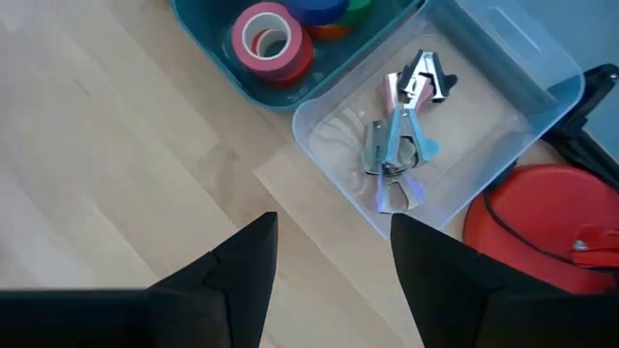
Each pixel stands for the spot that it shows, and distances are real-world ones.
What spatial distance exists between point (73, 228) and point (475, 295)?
1.231 feet

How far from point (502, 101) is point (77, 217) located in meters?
0.444

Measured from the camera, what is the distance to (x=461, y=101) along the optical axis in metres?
0.312

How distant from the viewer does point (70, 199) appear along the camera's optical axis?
31.9 cm

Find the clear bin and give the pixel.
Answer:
(484, 67)

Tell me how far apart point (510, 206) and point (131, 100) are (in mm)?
384

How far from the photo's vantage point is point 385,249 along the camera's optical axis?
0.308 m

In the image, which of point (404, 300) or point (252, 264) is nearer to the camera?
point (252, 264)

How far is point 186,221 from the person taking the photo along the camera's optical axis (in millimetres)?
315

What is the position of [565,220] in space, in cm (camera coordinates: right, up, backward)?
(23.2, -4.3, -28.0)

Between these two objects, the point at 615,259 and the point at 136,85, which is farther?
the point at 136,85

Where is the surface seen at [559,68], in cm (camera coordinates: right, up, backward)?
(19.8, 8.2, -24.4)

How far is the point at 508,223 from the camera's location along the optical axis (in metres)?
0.282

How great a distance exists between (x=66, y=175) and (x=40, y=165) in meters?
0.030

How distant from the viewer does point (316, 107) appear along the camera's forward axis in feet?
0.909

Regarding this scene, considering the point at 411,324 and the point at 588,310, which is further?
the point at 411,324

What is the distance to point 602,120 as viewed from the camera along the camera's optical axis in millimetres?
309

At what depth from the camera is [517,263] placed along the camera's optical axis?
282 mm
